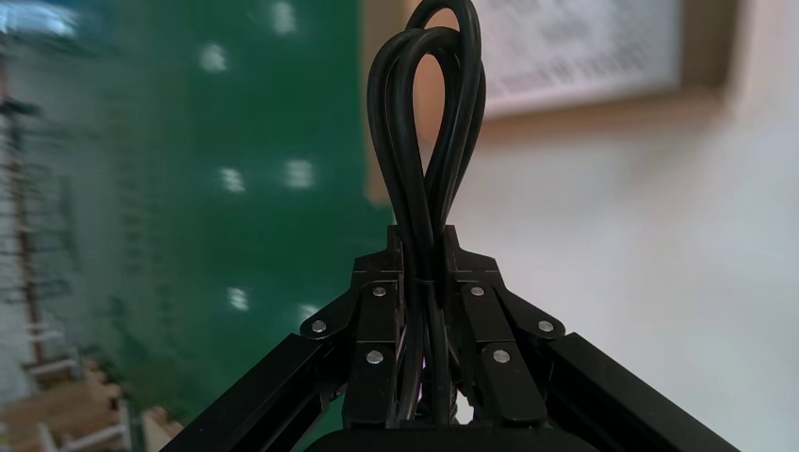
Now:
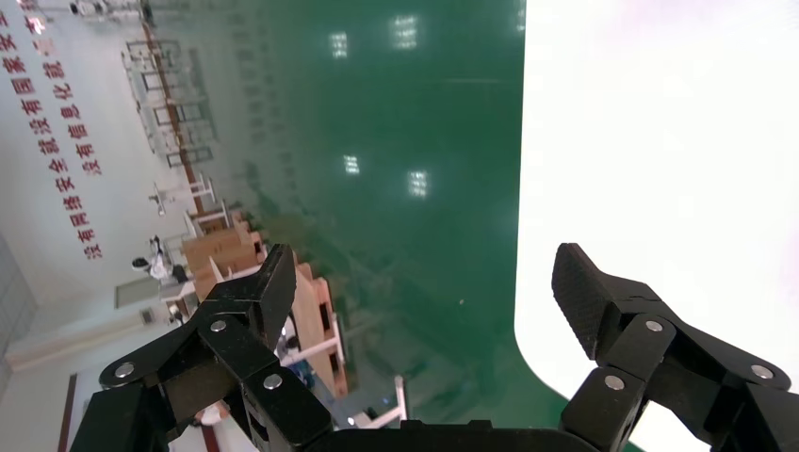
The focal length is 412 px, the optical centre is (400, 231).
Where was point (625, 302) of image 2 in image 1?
on the gripper
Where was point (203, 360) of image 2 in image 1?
on the gripper
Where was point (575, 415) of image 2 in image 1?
on the gripper
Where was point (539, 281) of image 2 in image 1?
out of view
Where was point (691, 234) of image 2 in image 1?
out of view
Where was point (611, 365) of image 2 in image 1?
on the gripper
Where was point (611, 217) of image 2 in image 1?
out of view
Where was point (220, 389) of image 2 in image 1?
on the gripper
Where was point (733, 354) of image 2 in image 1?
on the gripper
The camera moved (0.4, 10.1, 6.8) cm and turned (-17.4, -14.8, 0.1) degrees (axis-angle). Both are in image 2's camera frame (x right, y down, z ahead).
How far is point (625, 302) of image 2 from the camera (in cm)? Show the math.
In image 1: it moves with the camera, so can't triangulate
Depth ≈ 11.5 cm
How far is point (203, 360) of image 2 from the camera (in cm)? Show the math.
In image 1: it moves with the camera, so can't triangulate
Depth ≈ 10.2 cm
